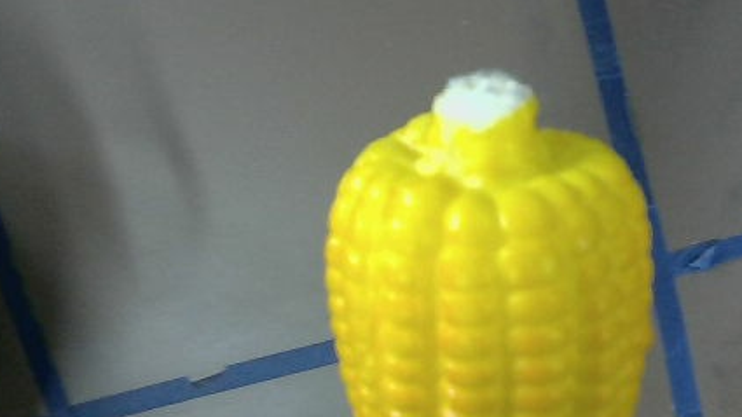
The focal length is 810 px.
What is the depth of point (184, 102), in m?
0.303
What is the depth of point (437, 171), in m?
0.111
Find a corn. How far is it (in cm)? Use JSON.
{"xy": [487, 253], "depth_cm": 10.5}
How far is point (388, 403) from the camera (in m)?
0.117
